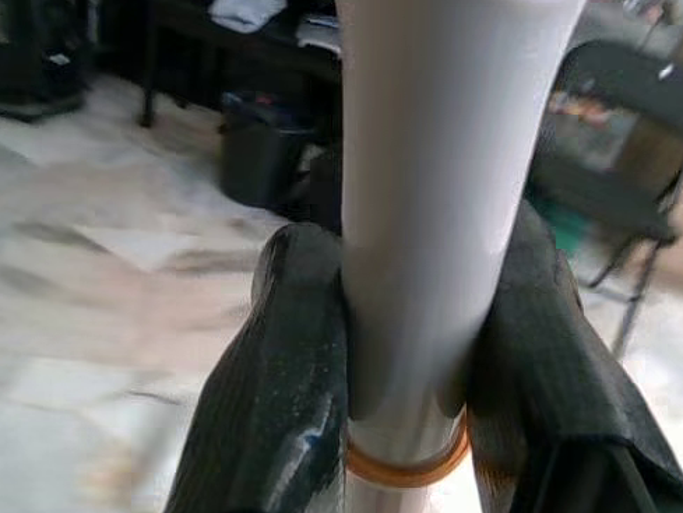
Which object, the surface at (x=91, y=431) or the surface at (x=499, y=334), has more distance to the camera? the surface at (x=91, y=431)
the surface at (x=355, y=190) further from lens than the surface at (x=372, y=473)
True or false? false
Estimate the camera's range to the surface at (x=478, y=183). 6.0 cm
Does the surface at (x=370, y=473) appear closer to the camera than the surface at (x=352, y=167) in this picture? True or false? false
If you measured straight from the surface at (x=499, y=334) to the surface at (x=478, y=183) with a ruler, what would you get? 2.1 cm
